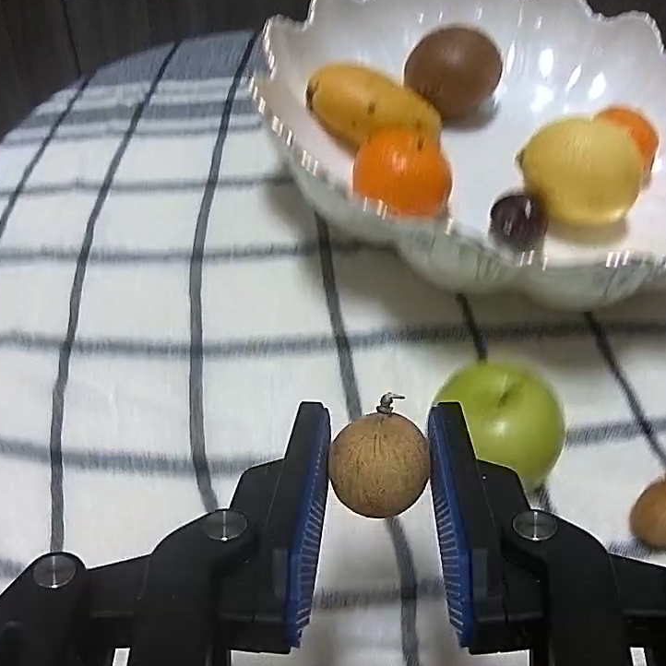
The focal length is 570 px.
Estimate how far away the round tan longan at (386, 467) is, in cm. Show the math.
Actual span ≈ 2.1 cm
Opposite edges: (349, 422), (415, 502)
Span in the image = √((415 − 349)² + (502 − 422)²) = 104 px
Depth = focal length × actual span / span in the image = 570 × 2.1 / 104 = 11.5 cm
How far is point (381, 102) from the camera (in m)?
0.284
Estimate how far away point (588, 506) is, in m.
0.194
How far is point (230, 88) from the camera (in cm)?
37.0
